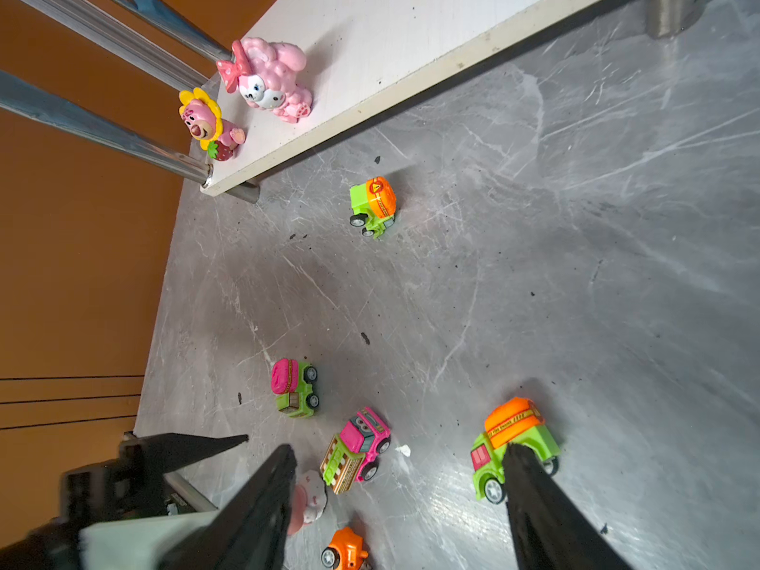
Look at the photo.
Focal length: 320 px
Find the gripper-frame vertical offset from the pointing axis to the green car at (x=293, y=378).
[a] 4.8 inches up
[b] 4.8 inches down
[b]
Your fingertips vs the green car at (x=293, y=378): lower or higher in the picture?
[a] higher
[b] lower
[b]
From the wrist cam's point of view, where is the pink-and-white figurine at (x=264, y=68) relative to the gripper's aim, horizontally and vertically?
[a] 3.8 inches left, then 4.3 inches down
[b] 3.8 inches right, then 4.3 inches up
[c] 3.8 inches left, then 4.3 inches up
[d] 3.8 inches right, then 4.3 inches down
[c]
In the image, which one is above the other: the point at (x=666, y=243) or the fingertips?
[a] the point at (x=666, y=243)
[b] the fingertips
[a]
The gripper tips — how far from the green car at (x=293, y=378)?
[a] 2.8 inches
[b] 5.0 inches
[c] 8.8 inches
[c]
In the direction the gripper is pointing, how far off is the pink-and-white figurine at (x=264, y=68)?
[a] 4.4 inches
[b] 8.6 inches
[b]
